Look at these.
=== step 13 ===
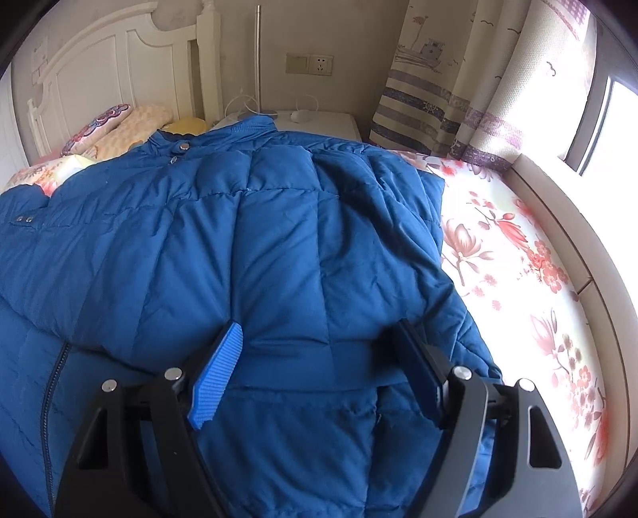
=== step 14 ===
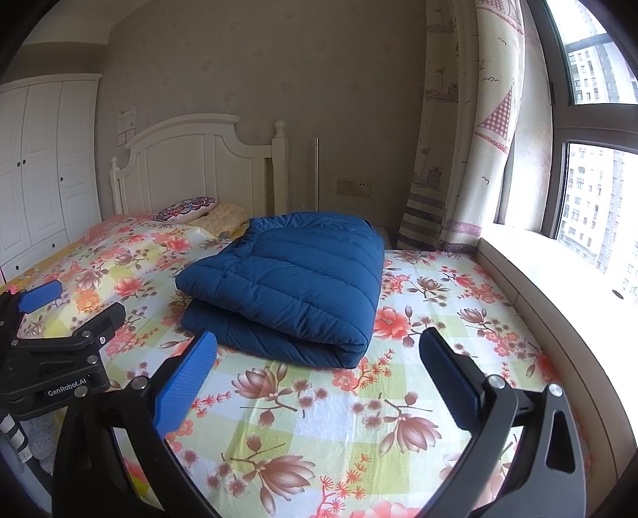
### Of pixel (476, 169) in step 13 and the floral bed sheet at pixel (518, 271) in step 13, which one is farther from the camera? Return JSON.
{"result": "pixel (476, 169) in step 13"}

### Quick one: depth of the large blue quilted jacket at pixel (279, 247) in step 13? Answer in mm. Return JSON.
{"result_mm": 140}

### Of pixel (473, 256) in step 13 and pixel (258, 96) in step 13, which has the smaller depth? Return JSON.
{"result": "pixel (473, 256) in step 13"}

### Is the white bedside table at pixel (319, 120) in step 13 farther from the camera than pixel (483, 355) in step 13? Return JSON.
{"result": true}

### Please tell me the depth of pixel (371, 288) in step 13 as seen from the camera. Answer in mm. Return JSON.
{"result_mm": 127}

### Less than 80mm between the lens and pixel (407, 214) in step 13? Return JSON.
{"result": false}

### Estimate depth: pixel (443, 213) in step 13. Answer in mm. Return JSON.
{"result_mm": 228}

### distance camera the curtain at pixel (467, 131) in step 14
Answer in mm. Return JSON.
{"result_mm": 469}

